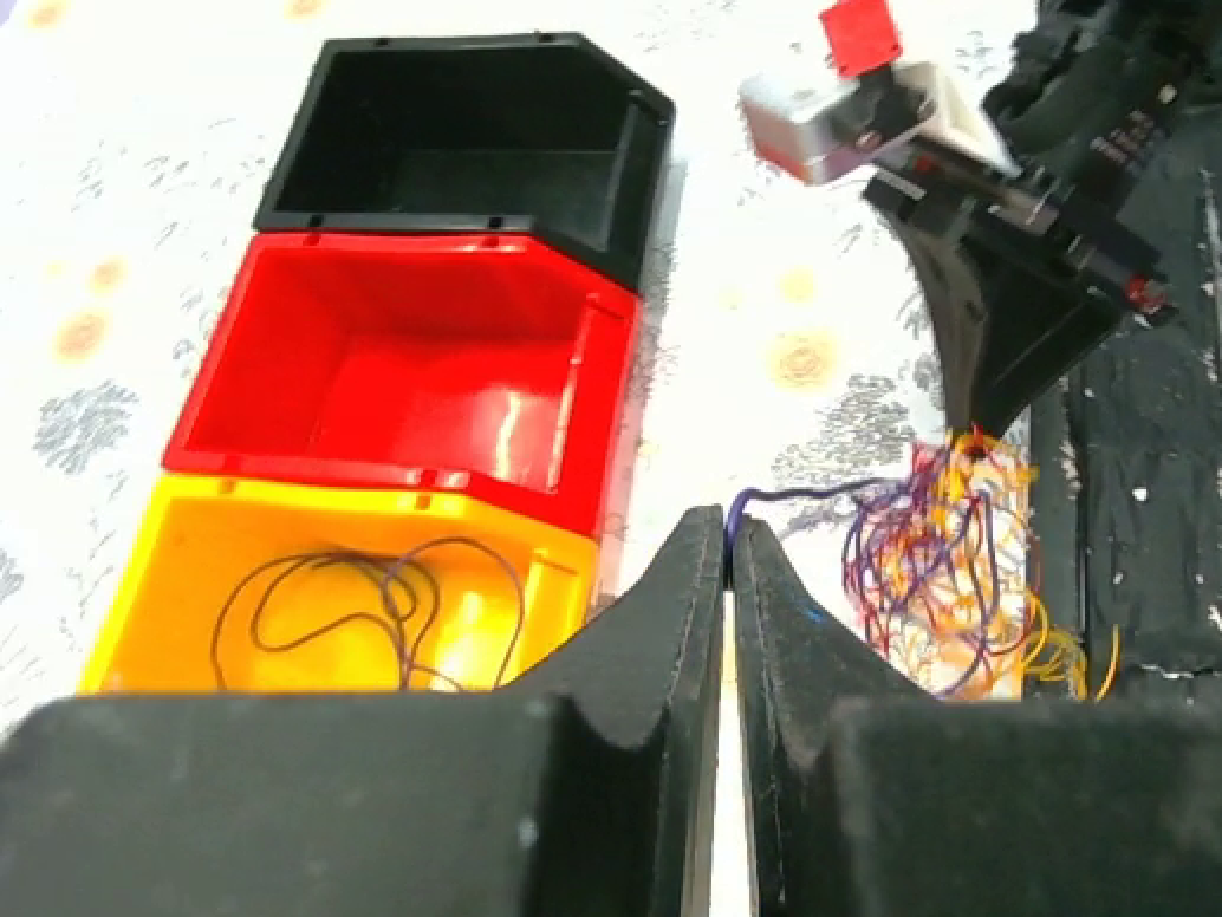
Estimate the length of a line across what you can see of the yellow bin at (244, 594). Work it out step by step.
Actual size ≈ 18.6 cm
Opposite edges: (124, 583), (592, 583)
Apparent size = 592 − 124 = 468 px
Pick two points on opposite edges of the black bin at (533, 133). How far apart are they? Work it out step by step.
Actual size ≈ 18.4 cm
Opposite edges: (299, 113), (663, 172)
Apparent size = √((663 − 299)² + (172 − 113)²) = 369 px
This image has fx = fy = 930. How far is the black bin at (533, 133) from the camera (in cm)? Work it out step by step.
Distance = focal length × actual size / apparent size = 930 × 18.4 / 369 = 46.4 cm
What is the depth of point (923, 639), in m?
0.393
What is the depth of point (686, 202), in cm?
50.3
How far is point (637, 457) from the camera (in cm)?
44.6
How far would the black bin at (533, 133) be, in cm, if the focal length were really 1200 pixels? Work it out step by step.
Distance = focal length × actual size / apparent size = 1200 × 18.4 / 369 = 59.8 cm
